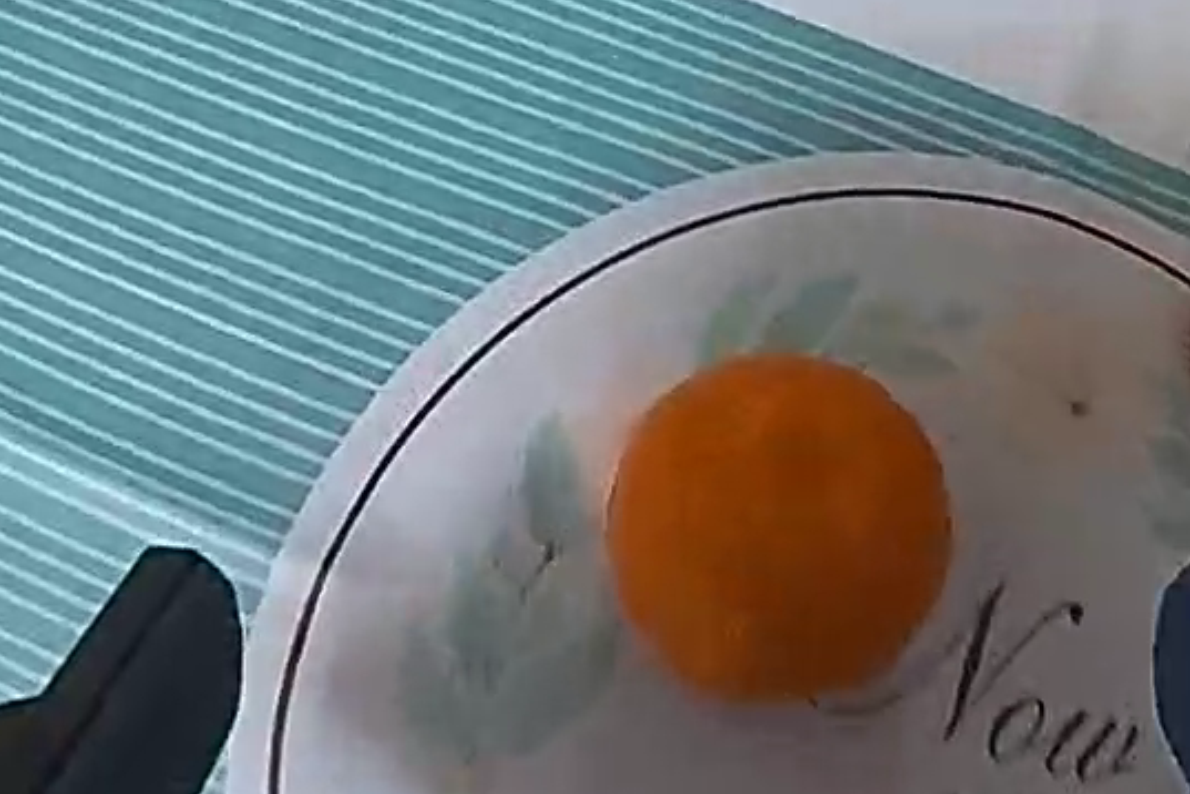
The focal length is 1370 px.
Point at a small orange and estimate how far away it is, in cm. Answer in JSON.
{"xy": [781, 504], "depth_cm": 16.5}
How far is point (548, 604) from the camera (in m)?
0.190
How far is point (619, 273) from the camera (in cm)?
20.9
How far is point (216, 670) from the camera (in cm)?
10.7
